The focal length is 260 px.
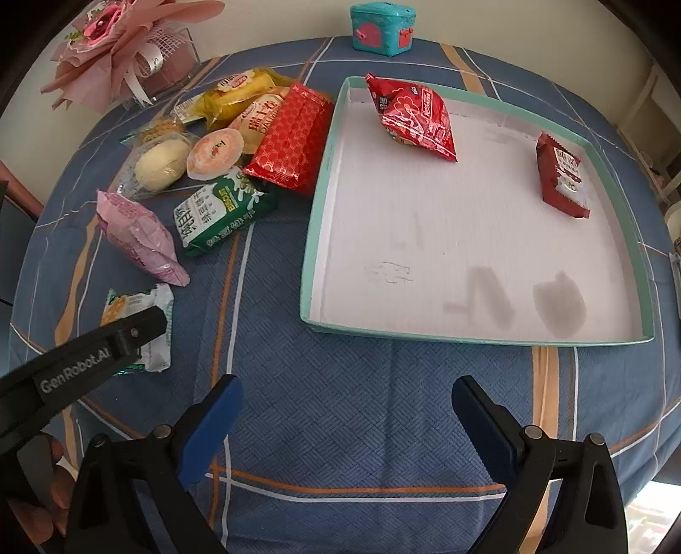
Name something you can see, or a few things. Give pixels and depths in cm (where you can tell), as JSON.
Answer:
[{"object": "red foil pack", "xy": [294, 137], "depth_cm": 15.6}, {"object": "jelly cup", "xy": [215, 151], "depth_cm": 15.1}, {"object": "small teal box", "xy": [381, 28]}, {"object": "teal tray", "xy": [319, 204], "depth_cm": 14.0}, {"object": "green biscuit pack", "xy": [221, 213], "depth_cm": 14.5}, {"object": "yellow cake pack", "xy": [238, 91], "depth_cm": 18.2}]

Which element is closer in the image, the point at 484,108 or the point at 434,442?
the point at 434,442

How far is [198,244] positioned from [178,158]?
9.7 cm

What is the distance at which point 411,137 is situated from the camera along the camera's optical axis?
151 mm

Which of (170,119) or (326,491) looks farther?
(170,119)

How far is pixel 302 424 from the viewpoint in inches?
5.10

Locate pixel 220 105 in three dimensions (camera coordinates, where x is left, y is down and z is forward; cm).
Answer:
(12.1, -18.9, 18.0)

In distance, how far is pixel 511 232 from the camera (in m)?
0.155

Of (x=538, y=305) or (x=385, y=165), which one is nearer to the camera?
(x=538, y=305)

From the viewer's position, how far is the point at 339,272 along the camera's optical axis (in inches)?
6.04

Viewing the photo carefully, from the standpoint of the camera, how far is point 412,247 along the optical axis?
0.156 m

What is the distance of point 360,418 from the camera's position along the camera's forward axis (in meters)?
0.130

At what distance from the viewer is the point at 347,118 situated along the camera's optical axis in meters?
0.192

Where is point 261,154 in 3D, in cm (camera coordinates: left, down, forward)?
(5.2, -9.1, 14.0)

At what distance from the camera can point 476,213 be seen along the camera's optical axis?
0.160 m

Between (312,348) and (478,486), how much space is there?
0.433ft

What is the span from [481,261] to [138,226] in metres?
0.208

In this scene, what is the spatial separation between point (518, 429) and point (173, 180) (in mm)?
278
